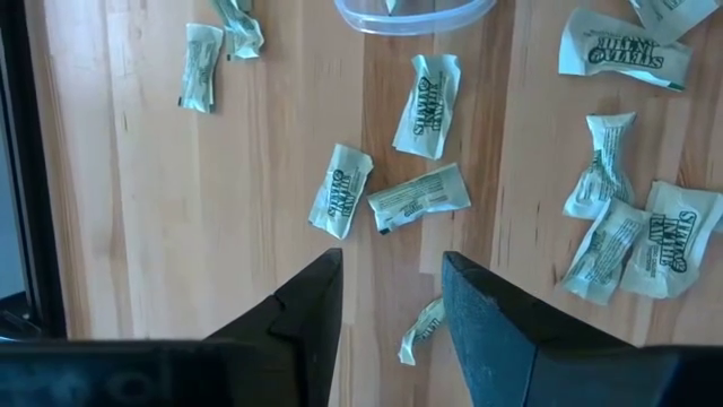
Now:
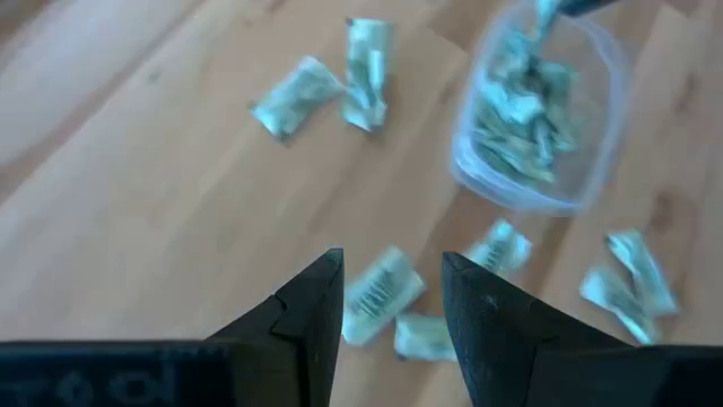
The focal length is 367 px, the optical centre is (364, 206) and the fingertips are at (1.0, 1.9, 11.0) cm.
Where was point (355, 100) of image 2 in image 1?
[236, 33]
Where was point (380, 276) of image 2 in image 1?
[334, 176]
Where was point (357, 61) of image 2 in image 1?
out of view
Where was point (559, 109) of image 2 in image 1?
out of view
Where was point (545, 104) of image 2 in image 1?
out of view
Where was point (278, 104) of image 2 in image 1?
[191, 86]
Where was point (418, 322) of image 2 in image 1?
[383, 197]
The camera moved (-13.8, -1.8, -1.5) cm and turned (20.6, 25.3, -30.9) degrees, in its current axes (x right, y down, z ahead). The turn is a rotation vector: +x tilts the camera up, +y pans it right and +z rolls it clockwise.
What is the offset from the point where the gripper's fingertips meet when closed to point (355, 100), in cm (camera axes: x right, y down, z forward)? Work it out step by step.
Same point in image 1: (236, 33)
Lens distortion: small
With the camera's turn undone = (236, 33) rotated by (-20.6, -25.3, 30.9) degrees = (145, 65)
Parallax in x = 145 - 355 = -210 px
Pixels from centre = 145 - 364 = -219 px
Depth = (focal length * move right - pixels from centre * move ahead) / parallax = (367 * (-13.8) - (-219) * (-1.5)) / (-210) = (-5064.6 - 328.5) / (-210) = -5393.1 / (-210) = 25.7 cm
Right of the camera = (x - centre x) * depth / focal length = (355 - 364) * 25.7 / 367 = -0.6 cm
Down from the camera = (y - centre y) * depth / focal length = (100 - 206) * 25.7 / 367 = -7.4 cm
From the fingertips = (right, down, depth) - fingertips = (-0.6, -7.4, 25.7) - (1.0, 1.9, 11.0) = (-1.6, -9.3, 14.7) cm
Would closing now pinch that exact spot? no
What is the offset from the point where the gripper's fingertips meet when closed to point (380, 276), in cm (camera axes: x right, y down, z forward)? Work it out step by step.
Same point in image 1: (334, 176)
Lens distortion: small
With the camera's turn undone = (334, 176) rotated by (-20.6, -25.3, 30.9) degrees = (142, 249)
Parallax in x = 142 - 380 = -238 px
Pixels from centre = 142 - 364 = -222 px
Depth = (focal length * move right - pixels from centre * move ahead) / parallax = (367 * (-13.8) - (-222) * (-1.5)) / (-238) = (-5064.6 - 333) / (-238) = -5397.6 / (-238) = 22.7 cm
Right of the camera = (x - centre x) * depth / focal length = (380 - 364) * 22.7 / 367 = 1.0 cm
Down from the camera = (y - centre y) * depth / focal length = (276 - 206) * 22.7 / 367 = 4.3 cm
From the fingertips = (right, down, depth) - fingertips = (1.0, 4.3, 22.7) - (1.0, 1.9, 11.0) = (0.0, 2.4, 11.7) cm
Would closing now pinch that exact spot? no
